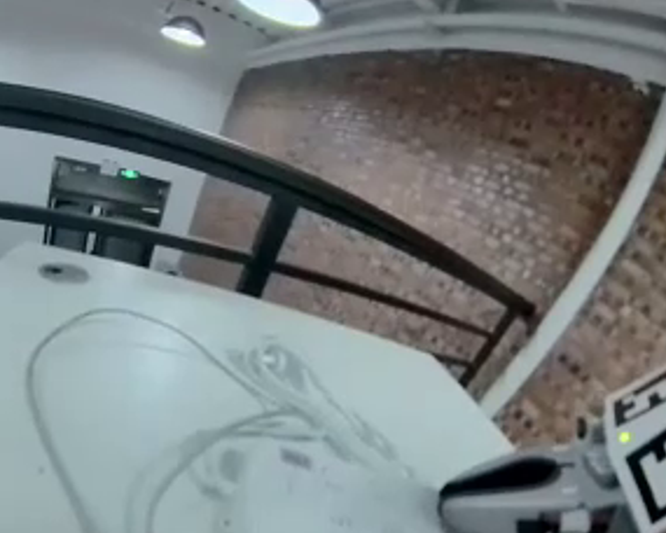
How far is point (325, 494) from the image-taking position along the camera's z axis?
8.45 inches

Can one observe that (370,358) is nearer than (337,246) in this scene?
Yes

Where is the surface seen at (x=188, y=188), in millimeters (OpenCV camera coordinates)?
(-2248, -1374, 5573)

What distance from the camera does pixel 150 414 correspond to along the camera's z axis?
0.22 m

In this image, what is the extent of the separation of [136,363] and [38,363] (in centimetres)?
8.9

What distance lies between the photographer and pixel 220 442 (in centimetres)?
23.1

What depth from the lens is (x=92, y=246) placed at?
180.16 inches

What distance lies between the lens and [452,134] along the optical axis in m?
2.60

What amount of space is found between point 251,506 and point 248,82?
6.04 m

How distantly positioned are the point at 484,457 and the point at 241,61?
621.0cm

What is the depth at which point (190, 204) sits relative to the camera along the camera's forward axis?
5.67m

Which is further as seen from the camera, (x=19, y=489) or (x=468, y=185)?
(x=468, y=185)

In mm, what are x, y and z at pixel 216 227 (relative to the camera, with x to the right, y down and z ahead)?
(-1629, -611, 5022)

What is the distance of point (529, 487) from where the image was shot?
0.24 meters

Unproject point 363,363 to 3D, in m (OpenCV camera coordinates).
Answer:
(0.051, 0.146, 0.547)

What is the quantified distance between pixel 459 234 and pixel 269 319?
2.07 meters

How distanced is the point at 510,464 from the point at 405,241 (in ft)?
3.05

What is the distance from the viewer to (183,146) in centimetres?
68.8

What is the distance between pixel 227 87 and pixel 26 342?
6.05 m

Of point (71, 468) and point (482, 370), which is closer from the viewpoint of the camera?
point (71, 468)

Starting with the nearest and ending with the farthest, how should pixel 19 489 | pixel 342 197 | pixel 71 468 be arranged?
pixel 19 489
pixel 71 468
pixel 342 197

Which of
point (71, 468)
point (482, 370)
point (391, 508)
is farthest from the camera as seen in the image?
point (482, 370)

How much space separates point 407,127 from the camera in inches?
114.23
